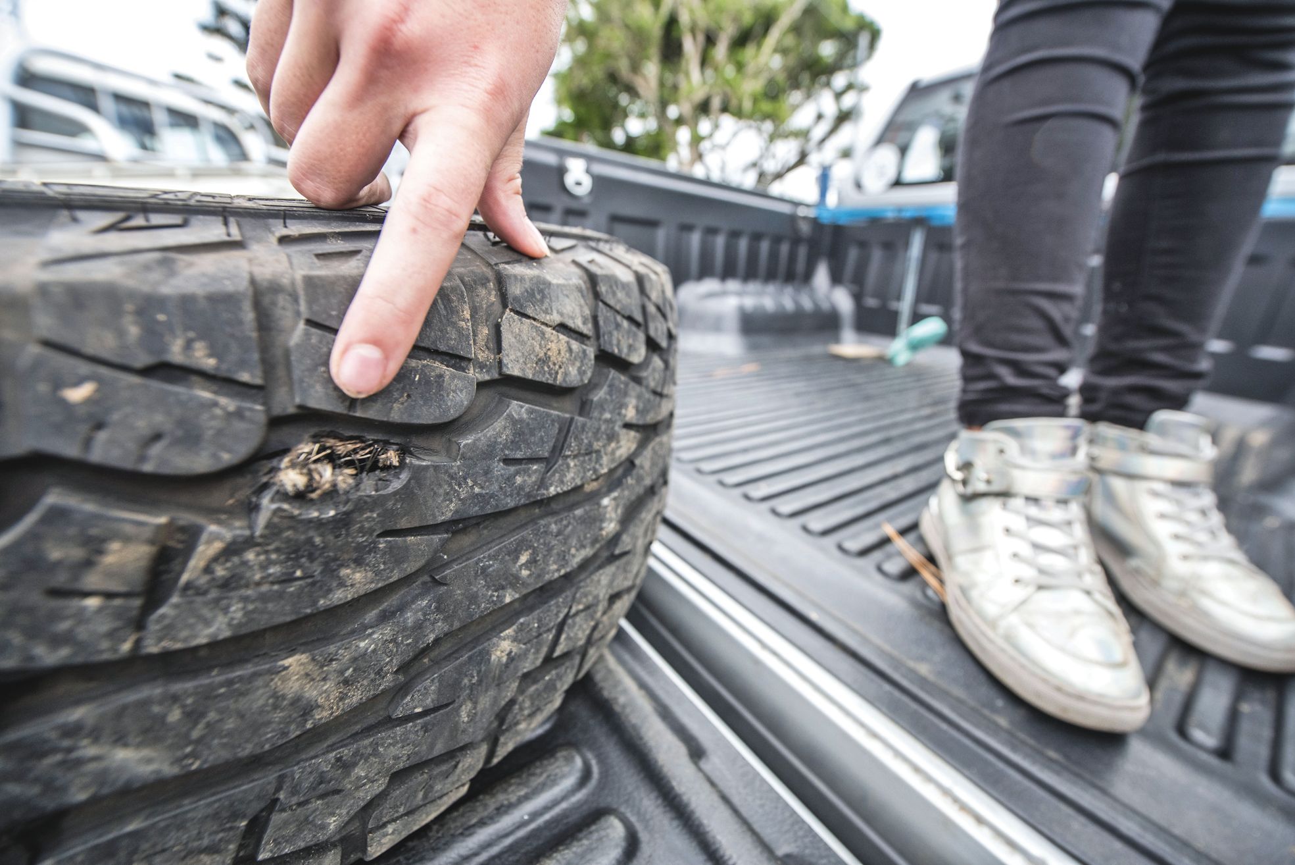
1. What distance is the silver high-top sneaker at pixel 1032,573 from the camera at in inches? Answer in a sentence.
As far as I can tell, the silver high-top sneaker at pixel 1032,573 is 17.7 inches from the camera.
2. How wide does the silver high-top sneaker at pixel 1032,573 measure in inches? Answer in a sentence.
The silver high-top sneaker at pixel 1032,573 has a width of 4.3 inches.
